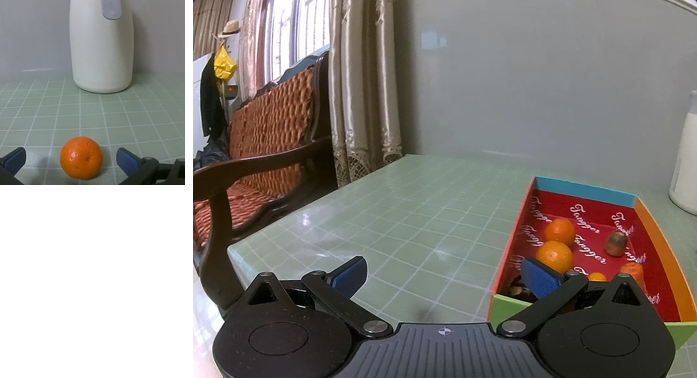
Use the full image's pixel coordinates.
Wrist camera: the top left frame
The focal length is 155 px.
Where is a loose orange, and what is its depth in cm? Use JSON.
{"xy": [81, 158], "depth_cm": 13.7}
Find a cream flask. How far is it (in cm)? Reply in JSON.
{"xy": [101, 40], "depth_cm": 23.6}
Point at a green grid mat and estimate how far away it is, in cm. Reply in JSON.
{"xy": [148, 121], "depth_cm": 21.9}
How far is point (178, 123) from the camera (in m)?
0.206
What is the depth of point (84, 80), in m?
0.296
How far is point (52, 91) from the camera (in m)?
0.326
